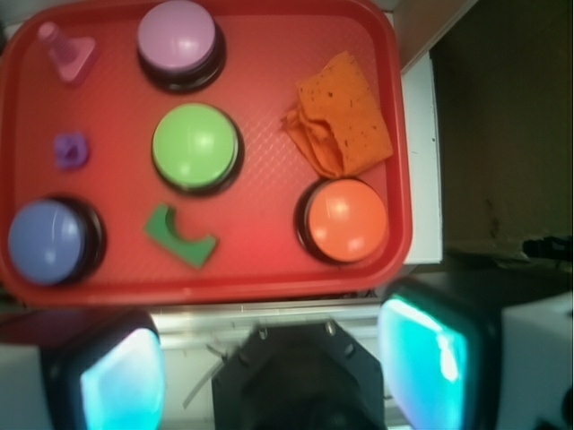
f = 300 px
(1) does the spot at pixel (353, 133) sit further than 18 inches away from the lens
Answer yes or no.
Solution: No
(2) what's the real distance the spot at pixel (95, 121) to the spot at pixel (272, 14)
Report lengths in inches. No need to be exact. Answer in a sentence.
Solution: A string stretched from the spot at pixel (95, 121) to the spot at pixel (272, 14) would measure 8 inches.
(3) farther from camera: the spot at pixel (276, 65) or the spot at pixel (231, 380)? Answer in a sentence.
Solution: When the spot at pixel (276, 65) and the spot at pixel (231, 380) are compared by camera distance, the farther is the spot at pixel (276, 65).
(4) Find the distance between the spot at pixel (525, 23) and the camera. Report lengths in inches. No need to be exact. Answer in a sentence.
Solution: The spot at pixel (525, 23) is at a depth of 9 inches.
(5) Camera distance of the spot at pixel (272, 14)? Report lengths in inches. No need to be exact. Answer in a sentence.
Solution: In camera coordinates, the spot at pixel (272, 14) has a depth of 11 inches.
(6) Say the depth of the spot at pixel (95, 121). Report lengths in inches. No need to be exact. Answer in a sentence.
Solution: The spot at pixel (95, 121) is at a depth of 11 inches.
